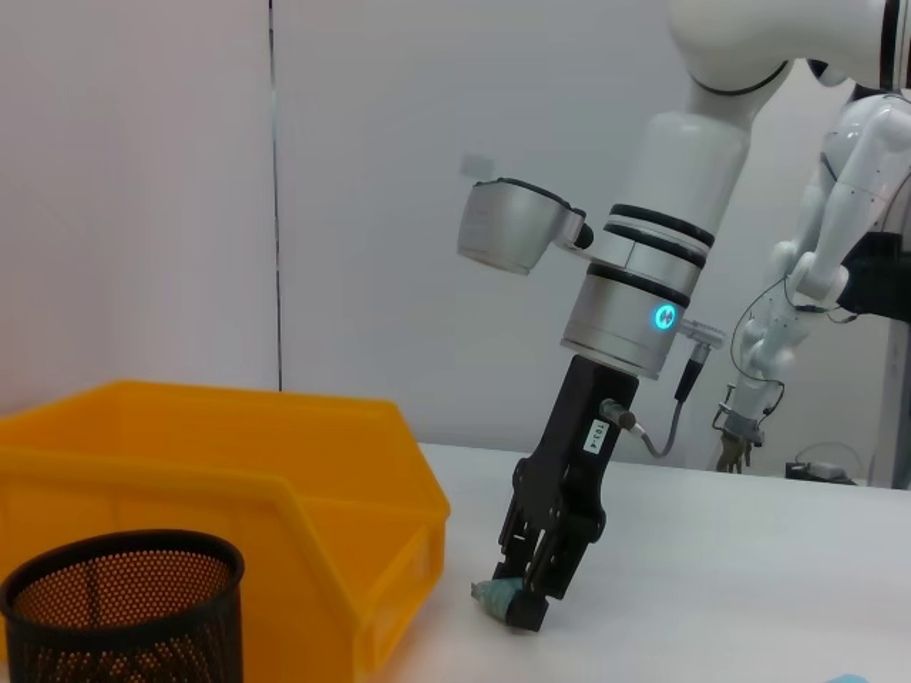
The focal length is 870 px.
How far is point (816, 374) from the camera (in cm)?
229.1
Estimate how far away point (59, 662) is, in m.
0.28
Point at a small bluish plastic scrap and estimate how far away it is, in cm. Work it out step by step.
Pixel: (491, 599)
Opposite edges: (497, 579), (497, 619)
Apparent span = 619 - 579 = 40 px
True span: about 2.2 cm
Distance = focal length * true span / apparent span = 870 * 2.2 / 40 = 47.9 cm
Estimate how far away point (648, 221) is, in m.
0.43
